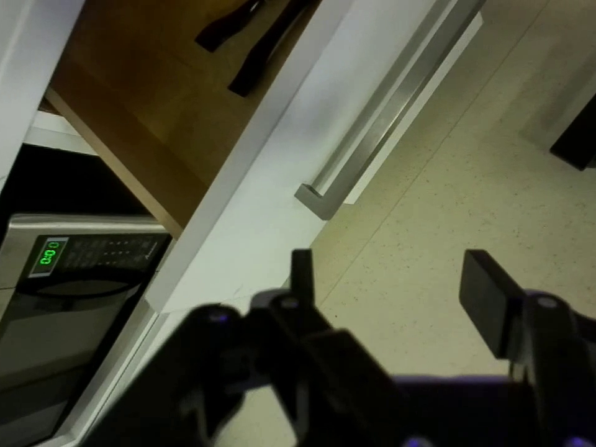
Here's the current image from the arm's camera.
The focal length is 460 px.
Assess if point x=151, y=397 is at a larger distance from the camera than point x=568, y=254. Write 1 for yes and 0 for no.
0
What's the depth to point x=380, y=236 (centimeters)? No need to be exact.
Looks like 107 centimeters.
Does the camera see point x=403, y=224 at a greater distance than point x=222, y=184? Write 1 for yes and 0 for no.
1
